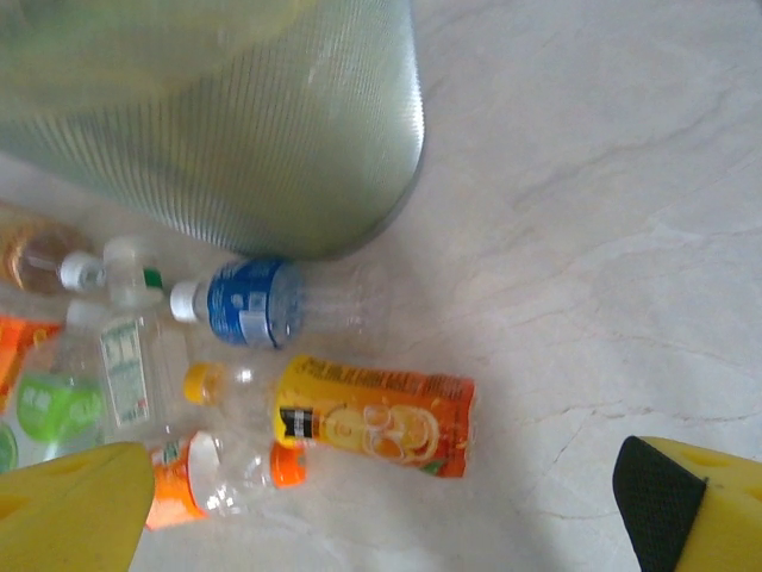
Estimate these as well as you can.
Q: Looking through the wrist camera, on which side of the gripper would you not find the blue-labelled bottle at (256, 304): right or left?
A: Right
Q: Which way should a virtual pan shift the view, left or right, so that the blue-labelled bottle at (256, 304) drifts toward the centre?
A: Left
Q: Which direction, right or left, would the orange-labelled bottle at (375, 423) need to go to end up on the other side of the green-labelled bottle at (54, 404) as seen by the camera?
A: Left
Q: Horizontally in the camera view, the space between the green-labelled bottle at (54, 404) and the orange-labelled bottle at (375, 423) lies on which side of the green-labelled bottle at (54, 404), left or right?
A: Right
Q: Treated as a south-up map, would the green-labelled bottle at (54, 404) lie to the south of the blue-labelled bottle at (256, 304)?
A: No
